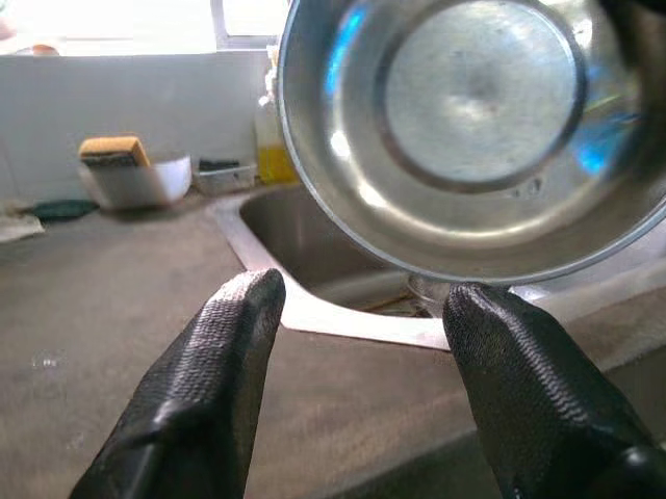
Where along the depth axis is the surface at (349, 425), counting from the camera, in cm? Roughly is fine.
About 17 cm.
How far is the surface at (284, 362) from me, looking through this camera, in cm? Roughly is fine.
The camera is 21 cm from the surface at (284, 362).
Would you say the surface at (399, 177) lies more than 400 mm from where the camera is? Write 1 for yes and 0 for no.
0
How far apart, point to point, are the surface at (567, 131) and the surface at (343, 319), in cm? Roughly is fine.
I'd say 15 cm.
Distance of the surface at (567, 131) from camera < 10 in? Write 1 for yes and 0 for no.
1
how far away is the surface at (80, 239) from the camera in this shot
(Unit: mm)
Looks like 427 mm.
